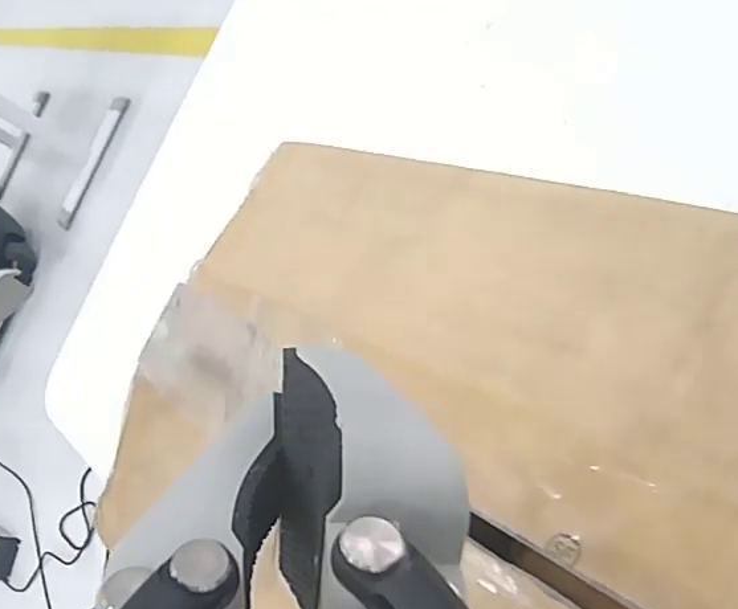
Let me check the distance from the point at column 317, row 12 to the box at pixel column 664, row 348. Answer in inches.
22 inches
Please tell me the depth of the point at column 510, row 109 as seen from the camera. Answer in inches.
19 inches
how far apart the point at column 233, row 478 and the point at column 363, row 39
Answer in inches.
22 inches
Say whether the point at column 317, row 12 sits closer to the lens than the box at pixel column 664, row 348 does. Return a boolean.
false
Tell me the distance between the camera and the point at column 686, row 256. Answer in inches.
8 inches
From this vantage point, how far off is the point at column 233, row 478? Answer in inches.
4 inches
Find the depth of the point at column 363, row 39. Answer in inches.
24 inches
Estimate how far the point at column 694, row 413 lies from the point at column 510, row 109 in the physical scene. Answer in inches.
13 inches
